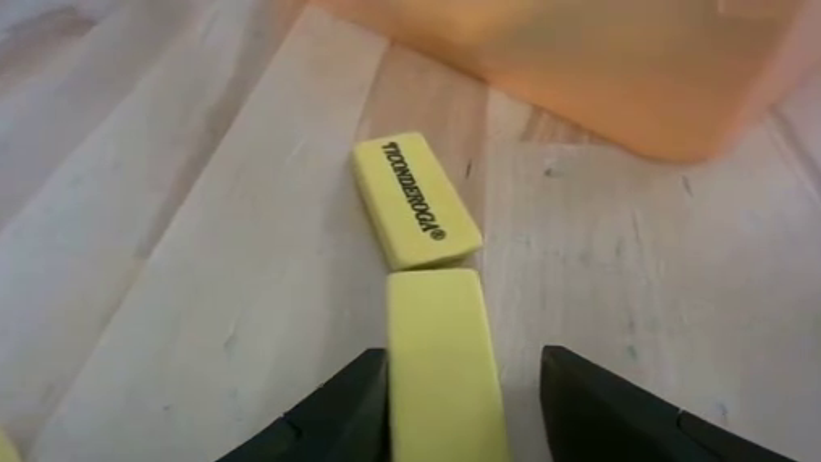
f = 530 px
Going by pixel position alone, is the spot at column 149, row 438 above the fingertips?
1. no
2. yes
1.
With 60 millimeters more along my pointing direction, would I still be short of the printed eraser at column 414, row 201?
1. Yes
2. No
2.
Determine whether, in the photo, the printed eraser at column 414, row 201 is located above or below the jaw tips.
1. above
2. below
1.
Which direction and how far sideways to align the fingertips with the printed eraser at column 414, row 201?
Left 13 millimeters.
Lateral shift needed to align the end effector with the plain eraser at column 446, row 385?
Left 6 millimeters.
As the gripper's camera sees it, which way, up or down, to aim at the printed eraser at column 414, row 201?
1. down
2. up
2.
